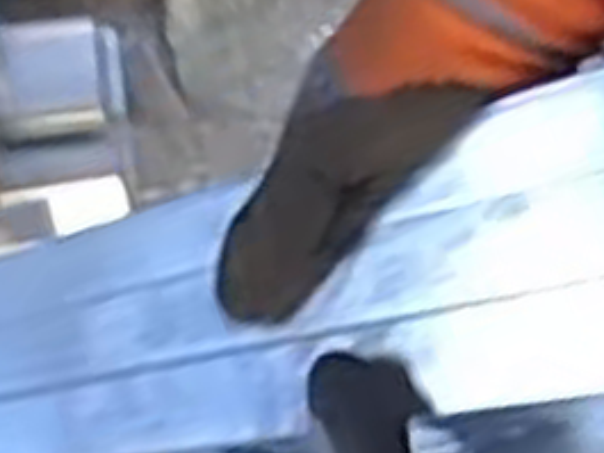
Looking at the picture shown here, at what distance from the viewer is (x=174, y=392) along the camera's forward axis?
0.594 meters

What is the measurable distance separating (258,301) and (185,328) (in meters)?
0.049

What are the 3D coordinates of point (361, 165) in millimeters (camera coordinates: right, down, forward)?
(18, -18, 537)

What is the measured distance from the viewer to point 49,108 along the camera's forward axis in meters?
1.326

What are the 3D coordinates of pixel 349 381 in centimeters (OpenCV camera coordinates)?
(1.4, 4.5, 52.0)

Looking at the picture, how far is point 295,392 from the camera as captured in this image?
547mm

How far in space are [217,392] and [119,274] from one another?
7.7cm

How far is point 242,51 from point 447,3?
91.1 cm

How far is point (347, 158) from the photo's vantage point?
1.765ft

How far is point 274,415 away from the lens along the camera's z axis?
21.76 inches

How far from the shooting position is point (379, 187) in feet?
1.761

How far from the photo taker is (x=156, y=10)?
143.9 cm

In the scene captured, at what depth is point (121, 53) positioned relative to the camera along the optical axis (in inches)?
54.26

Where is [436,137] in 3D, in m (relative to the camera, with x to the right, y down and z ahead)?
(0.039, -0.026, 0.529)

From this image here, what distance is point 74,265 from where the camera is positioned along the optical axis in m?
0.660
